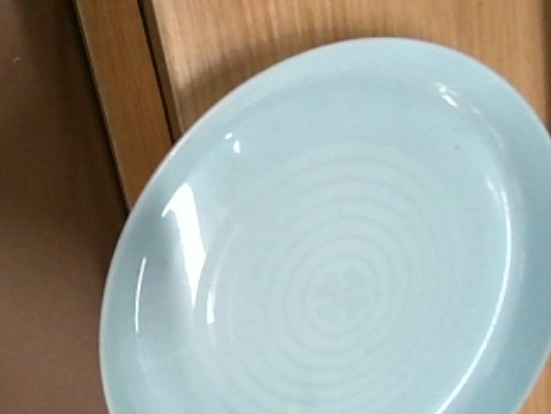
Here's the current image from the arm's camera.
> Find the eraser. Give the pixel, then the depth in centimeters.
I don't see the eraser anywhere in the frame.
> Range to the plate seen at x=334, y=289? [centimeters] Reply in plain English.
Looks like 23.7 centimeters.
